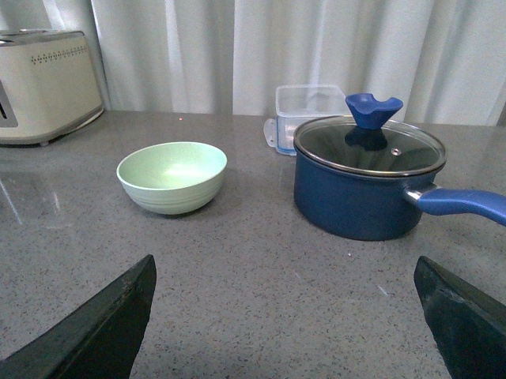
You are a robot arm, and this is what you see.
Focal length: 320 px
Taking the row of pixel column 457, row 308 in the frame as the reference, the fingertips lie above it.
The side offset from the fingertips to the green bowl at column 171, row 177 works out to 12 centimetres to the left.
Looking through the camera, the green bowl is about 44 centimetres away.
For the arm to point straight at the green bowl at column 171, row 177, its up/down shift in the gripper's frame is 13 centimetres down.
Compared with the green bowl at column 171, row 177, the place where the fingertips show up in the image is lower.
